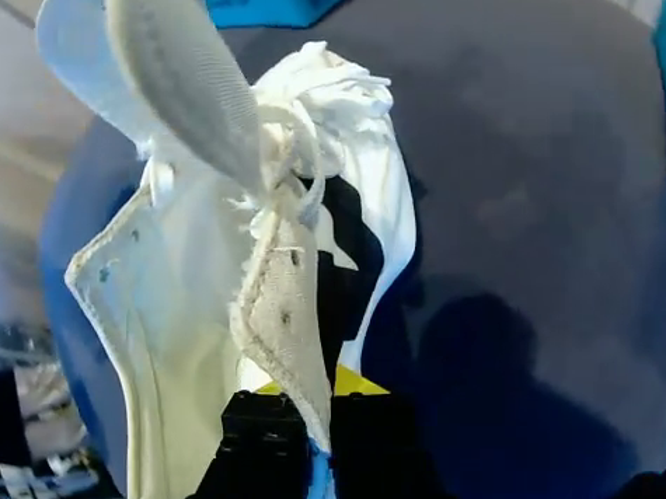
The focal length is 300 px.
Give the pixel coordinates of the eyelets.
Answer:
(283, 317)

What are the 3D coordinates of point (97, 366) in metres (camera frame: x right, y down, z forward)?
(-0.311, 0.155, 0.276)

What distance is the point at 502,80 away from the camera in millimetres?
187

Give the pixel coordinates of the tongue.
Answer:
[170,56]

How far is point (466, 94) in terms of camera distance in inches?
7.67

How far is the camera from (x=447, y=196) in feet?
0.600

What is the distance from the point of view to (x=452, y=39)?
0.695ft

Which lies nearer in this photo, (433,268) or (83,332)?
(433,268)

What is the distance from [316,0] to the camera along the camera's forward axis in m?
0.256

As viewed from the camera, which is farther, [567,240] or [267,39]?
[267,39]

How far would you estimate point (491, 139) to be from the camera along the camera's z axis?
18.1 centimetres

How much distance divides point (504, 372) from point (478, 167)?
134 mm

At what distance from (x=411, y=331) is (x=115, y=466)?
420mm

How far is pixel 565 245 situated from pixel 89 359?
0.534 m

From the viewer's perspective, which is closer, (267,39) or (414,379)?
(414,379)

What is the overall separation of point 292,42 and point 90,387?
528mm

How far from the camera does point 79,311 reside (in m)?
0.320

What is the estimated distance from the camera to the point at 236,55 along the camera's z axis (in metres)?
0.317

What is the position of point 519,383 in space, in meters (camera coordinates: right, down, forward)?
(0.113, 0.080, 0.139)
